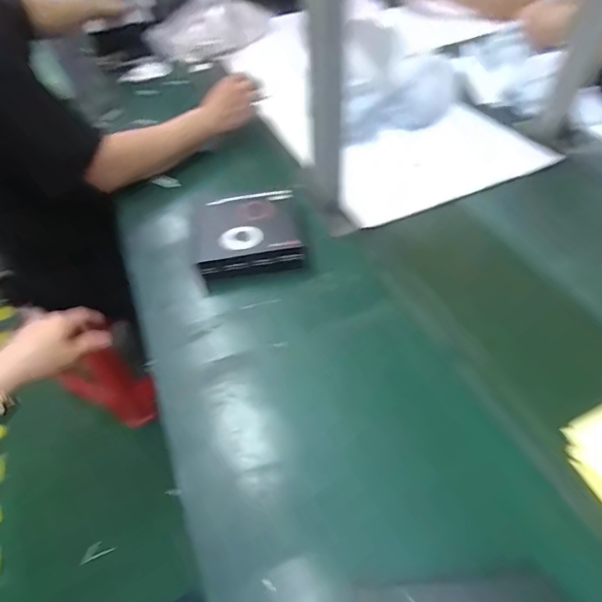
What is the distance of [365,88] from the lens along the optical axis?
2.479 ft

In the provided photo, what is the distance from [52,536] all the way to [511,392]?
1116 millimetres

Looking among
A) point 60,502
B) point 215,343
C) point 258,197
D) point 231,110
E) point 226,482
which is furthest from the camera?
point 60,502

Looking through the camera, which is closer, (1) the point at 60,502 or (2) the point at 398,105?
(2) the point at 398,105

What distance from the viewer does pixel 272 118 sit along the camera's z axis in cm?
139.2

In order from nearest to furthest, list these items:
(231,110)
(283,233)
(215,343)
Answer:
(215,343)
(283,233)
(231,110)

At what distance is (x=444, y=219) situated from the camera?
2.020 ft

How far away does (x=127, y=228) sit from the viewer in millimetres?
702

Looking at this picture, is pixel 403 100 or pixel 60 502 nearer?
pixel 403 100

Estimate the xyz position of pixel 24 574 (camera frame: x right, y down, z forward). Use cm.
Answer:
(-68.7, 68.0, 99.6)

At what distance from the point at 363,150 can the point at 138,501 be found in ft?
3.27

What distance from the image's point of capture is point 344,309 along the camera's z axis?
0.53 meters

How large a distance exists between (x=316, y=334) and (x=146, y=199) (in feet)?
1.46

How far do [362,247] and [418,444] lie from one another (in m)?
0.29

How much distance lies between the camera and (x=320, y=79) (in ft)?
1.62

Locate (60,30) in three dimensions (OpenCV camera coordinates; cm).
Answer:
(-67.8, -76.1, 119.3)

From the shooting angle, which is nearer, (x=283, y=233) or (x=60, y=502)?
(x=283, y=233)

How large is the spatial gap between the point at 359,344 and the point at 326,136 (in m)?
0.29

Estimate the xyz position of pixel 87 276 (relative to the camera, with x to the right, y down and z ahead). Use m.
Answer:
(-0.602, -0.066, 1.166)

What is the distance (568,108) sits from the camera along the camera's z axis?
713mm

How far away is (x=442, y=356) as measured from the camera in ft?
1.72

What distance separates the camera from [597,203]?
634 millimetres

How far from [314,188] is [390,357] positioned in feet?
0.94
